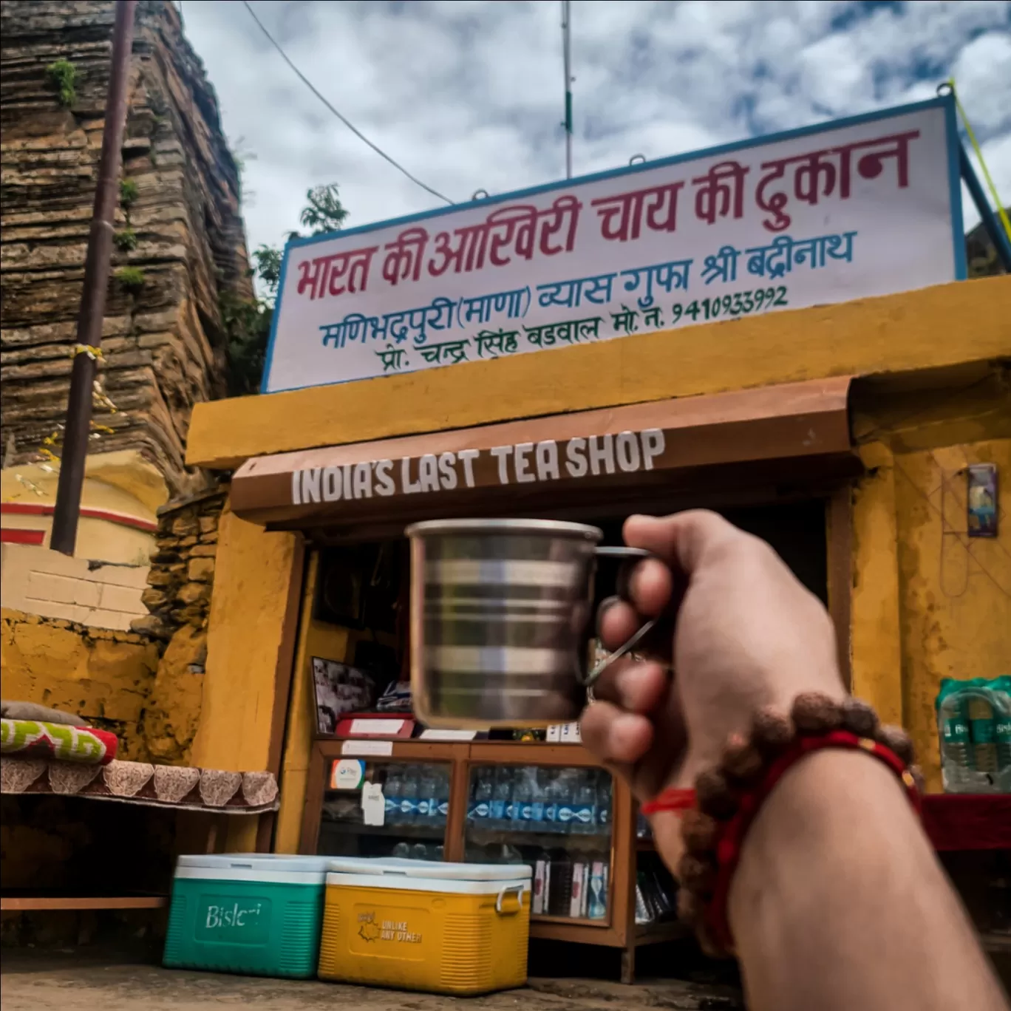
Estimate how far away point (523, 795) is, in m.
4.44
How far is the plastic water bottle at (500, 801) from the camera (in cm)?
445.7
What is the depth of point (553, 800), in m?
4.39
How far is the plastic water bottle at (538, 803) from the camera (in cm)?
439.8
